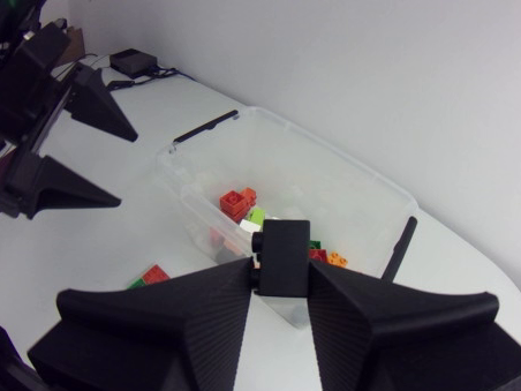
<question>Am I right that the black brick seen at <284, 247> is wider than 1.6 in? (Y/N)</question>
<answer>N</answer>
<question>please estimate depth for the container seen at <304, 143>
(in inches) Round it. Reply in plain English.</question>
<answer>About 14 in from the camera.</answer>
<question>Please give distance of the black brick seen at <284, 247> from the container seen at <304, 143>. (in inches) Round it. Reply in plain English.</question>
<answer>It's about 11 in.</answer>
